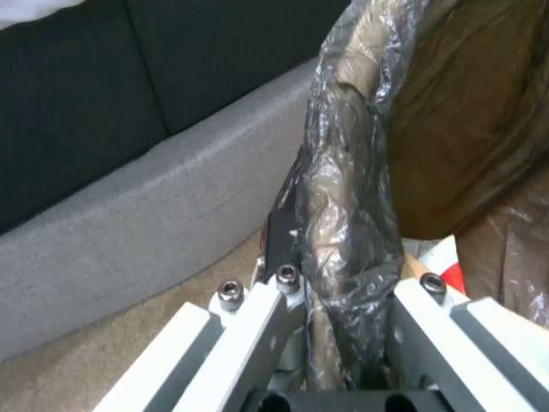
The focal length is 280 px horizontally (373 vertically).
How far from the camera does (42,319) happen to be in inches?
14.80

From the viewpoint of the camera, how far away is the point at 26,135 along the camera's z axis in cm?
25.6

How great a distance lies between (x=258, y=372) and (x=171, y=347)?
0.97 inches

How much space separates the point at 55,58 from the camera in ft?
0.79

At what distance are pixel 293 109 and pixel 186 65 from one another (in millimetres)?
146

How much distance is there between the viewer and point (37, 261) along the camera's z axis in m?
0.31

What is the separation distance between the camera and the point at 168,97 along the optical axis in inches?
12.46

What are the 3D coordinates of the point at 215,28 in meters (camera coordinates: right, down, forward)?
(-0.064, -0.150, 0.310)

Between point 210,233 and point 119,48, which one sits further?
point 210,233

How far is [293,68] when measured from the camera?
1.285ft

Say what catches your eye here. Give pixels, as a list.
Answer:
- crinkled bag (343, 229)

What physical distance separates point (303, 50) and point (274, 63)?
50 millimetres

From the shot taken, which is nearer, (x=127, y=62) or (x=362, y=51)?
(x=362, y=51)

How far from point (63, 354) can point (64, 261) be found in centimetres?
14.9

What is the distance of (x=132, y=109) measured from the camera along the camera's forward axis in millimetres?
300

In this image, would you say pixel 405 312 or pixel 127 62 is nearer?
pixel 405 312

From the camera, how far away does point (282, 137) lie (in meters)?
0.40

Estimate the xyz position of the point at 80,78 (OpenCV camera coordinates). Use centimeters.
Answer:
(-18.0, -9.2, 25.9)
